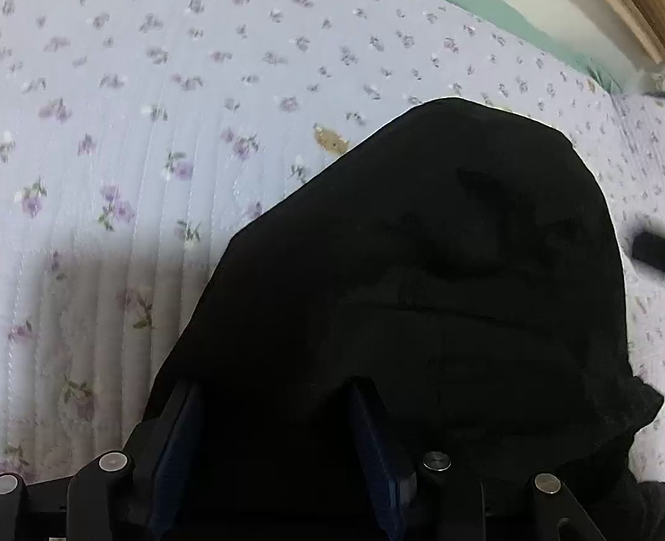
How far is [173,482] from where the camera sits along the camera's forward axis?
0.073 metres

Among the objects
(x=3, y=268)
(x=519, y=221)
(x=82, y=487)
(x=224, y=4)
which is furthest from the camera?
(x=224, y=4)

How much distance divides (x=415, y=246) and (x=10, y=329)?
14.8 cm

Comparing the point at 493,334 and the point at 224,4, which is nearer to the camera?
the point at 493,334

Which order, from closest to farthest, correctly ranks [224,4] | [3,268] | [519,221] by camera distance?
[3,268] < [519,221] < [224,4]

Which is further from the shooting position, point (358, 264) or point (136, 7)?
point (136, 7)

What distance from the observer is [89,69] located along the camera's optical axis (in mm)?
149

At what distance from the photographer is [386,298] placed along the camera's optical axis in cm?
12.7

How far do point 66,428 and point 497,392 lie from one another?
15.5 centimetres

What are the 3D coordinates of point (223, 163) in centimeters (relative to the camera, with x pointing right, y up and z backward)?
(-4.8, 4.9, -16.3)

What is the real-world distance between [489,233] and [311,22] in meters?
0.191

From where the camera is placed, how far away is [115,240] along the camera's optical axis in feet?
0.425

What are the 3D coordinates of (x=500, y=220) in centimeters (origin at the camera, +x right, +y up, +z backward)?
(6.8, 2.0, -14.2)

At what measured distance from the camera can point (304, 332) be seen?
115 millimetres

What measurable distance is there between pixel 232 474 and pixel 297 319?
5.3 cm

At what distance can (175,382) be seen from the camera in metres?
0.107

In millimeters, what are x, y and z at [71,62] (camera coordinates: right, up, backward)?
(-133, 113, -146)

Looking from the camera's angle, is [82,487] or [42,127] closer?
[82,487]

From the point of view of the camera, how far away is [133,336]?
0.122 meters

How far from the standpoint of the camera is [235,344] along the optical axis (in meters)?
0.112

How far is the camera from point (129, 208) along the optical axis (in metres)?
0.136

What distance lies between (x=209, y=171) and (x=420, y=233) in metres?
0.094

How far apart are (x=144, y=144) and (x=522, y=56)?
391 millimetres
